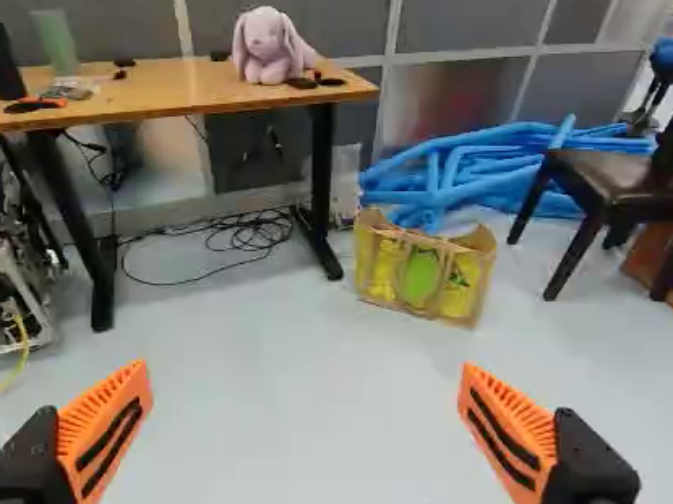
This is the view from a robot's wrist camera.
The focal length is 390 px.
Operator: Please report the distance between the lens and the dark chair at <613, 179>. Answer in a sentence.
Robot: It's roughly 143 cm from the lens.
Operator: Let me know the depth of the pink plush rabbit at <270, 46>. Answer in a sentence.
Robot: Its depth is about 115 cm.
Operator: Of the spot at <253, 383> and the spot at <182, 214>, which one is farther from the camera? Tell me briefly.
Robot: The spot at <182, 214>, I'd say.
Operator: What's the camera depth reading for the wooden-topped table at <151, 99>? Answer in a sentence.
Robot: The depth is 105 cm.
Operator: Looking at this photo, is the spot at <315, 148> or the spot at <368, 41> farther from where the picture was taken? Answer in a sentence.
Robot: My answer is the spot at <368, 41>.
Operator: Quick check: how far is the spot at <315, 148> from the pink plush rabbit at <270, 46>? Tell me briefly.
Robot: Around 41 cm.
